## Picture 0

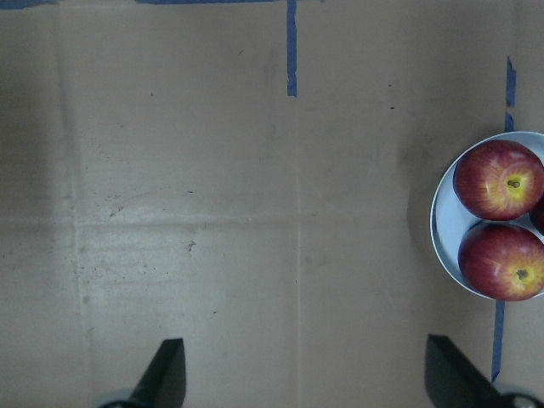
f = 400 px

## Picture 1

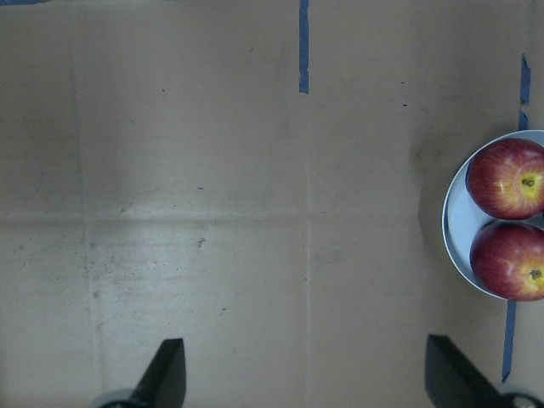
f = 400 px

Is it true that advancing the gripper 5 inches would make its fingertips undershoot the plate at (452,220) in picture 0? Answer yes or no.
Yes.

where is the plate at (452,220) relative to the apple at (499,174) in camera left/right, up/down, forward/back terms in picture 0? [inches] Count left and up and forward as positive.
0.5, -1.8, 2.6

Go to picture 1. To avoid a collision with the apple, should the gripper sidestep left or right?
left

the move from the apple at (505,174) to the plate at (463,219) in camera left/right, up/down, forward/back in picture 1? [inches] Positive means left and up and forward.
0.3, -1.7, 2.6

